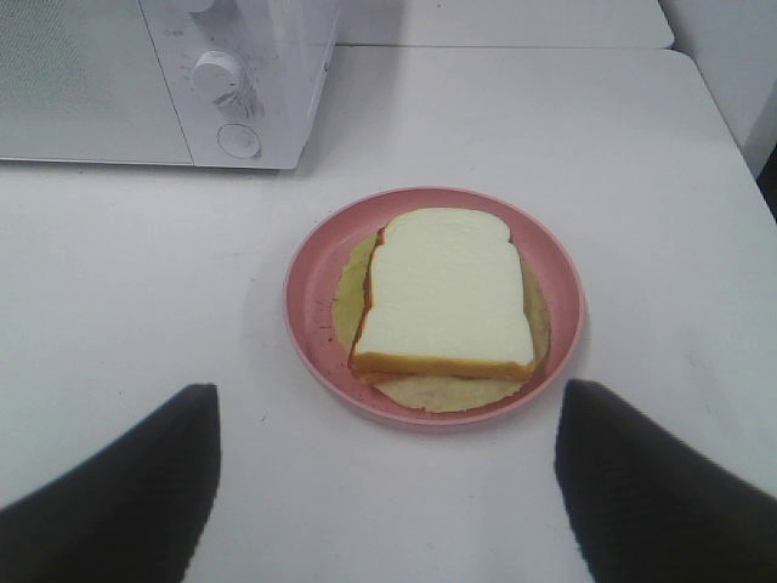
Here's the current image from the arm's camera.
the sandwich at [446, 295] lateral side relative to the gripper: Right.
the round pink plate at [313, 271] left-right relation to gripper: Left.
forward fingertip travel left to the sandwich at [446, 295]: 26.1 cm.
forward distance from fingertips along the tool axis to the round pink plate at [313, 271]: 32.9 cm.
